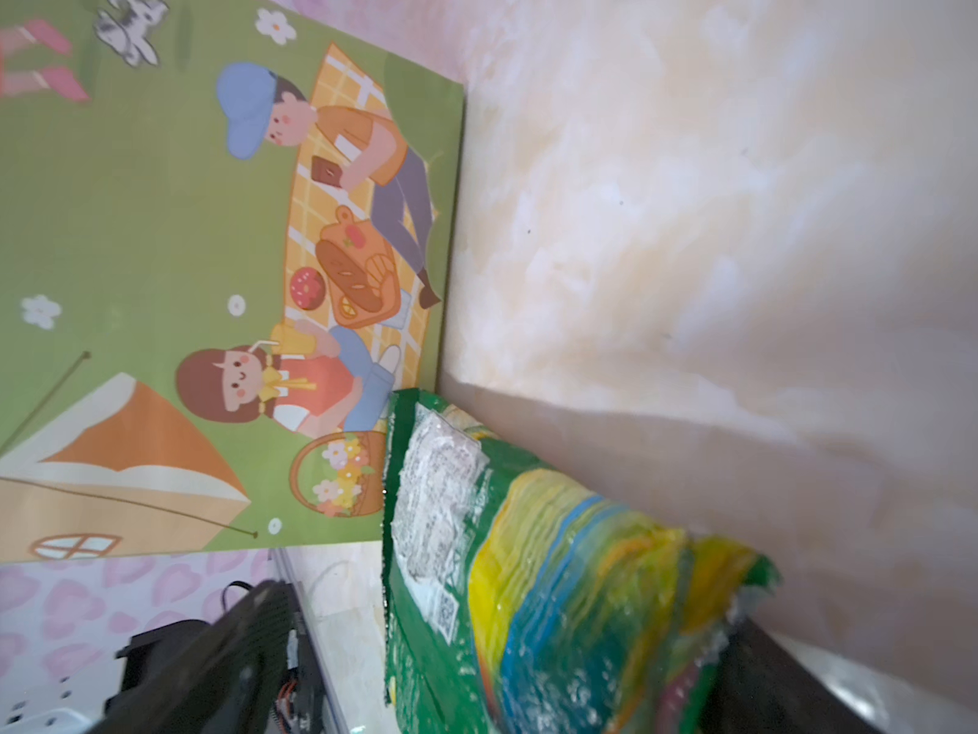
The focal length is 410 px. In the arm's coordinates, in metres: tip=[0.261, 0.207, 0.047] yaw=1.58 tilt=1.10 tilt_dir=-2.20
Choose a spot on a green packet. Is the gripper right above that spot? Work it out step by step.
Green packet: pixel (531, 572)
Going straight down, the gripper lands at: (492, 599)
Error right in the picture ≈ 0.012 m
Error up in the picture ≈ 0.009 m
Picture right, in the arm's axes = (cos(yaw), sin(yaw)) = (cos(1.58), sin(1.58)) = (-0.009, 1.000)
Picture up, in the arm's axes = (-sin(yaw), cos(yaw)) = (-1.000, -0.009)
Move = error right · picture right + error up · picture up = 0.012 · (-0.009, 1.000) + 0.009 · (-1.000, -0.009) = (-0.009, 0.012) m
Goal = tip + move = (0.261, 0.207) + (-0.009, 0.012) = (0.252, 0.219) m
Length of the move = √((-0.009)² + 0.012²) = 0.015 m
Lined up (within 0.02 m)? 0.015 < 0.02, so yes
